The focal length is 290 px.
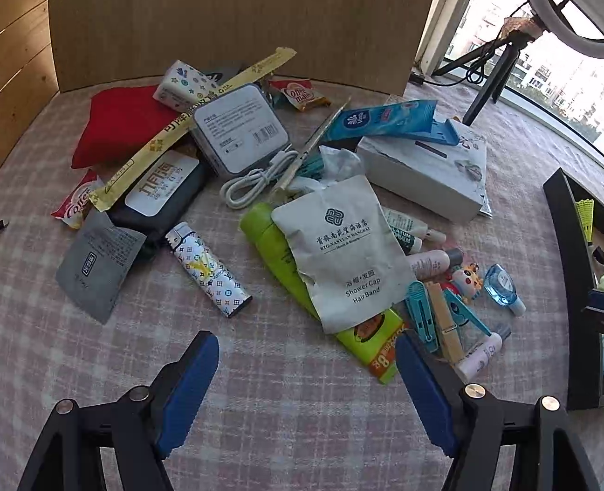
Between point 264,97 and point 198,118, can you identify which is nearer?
point 198,118

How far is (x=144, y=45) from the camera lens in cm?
27.4

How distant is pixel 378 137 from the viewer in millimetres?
234

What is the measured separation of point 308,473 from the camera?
142 mm

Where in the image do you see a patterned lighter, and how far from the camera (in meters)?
(209, 269), 0.189 meters

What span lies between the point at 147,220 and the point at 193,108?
9.5cm

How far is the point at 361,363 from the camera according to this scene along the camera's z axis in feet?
0.60

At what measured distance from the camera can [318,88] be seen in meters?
0.32

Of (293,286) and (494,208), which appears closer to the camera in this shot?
(293,286)

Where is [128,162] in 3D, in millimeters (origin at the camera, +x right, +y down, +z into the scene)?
(-142, -68, 196)

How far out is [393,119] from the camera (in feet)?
0.74

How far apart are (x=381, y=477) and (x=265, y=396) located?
0.336 feet

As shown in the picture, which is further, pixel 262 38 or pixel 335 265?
pixel 262 38

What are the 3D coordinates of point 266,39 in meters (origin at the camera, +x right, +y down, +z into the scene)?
(-0.045, -0.255, 0.286)

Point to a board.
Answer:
(238,6)

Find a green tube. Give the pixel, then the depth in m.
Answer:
[275, 244], 0.191 m

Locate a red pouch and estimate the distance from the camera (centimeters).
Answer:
[121, 127], 20.9 centimeters

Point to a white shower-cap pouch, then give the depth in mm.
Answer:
(343,251), 186 mm

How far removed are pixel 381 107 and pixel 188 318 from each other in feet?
0.82

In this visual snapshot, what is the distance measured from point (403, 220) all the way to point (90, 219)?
26.1 centimetres

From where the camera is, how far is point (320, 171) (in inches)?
9.11

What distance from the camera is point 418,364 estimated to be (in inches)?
3.38
